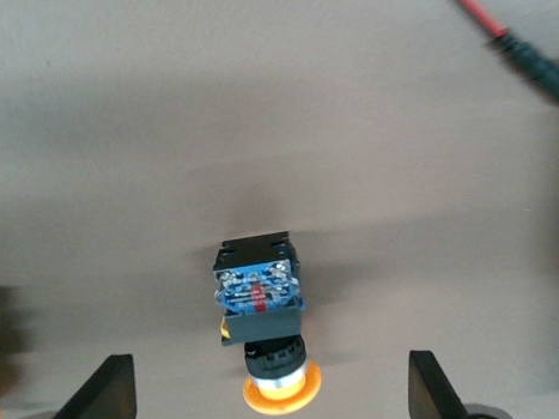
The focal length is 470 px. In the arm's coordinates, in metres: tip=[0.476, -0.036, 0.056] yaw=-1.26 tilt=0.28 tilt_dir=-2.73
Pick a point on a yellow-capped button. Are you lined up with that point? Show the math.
Yellow-capped button: at (262, 308)
Where the gripper would land: (277, 297)
Gap right in the picture ≈ -0.007 m
Gap up in the picture ≈ -0.005 m
Picture right, in the arm's axes = (cos(yaw), sin(yaw)) = (cos(-1.26), sin(-1.26)) = (0.306, -0.952)
Picture up, in the arm's axes = (-sin(yaw), cos(yaw)) = (0.952, 0.306)
Move = gap right · picture right + gap up · picture up = -0.007 · (0.306, -0.952) + (-0.005) · (0.952, 0.306) = (-0.007, 0.005) m
Goal = tip + move = (0.476, -0.036) + (-0.007, 0.005) = (0.469, -0.031) m
Distance to move = √((-0.007)² + 0.005²) = 0.009 m
Lined up (within 0.02 m)? 0.009 < 0.02, so yes
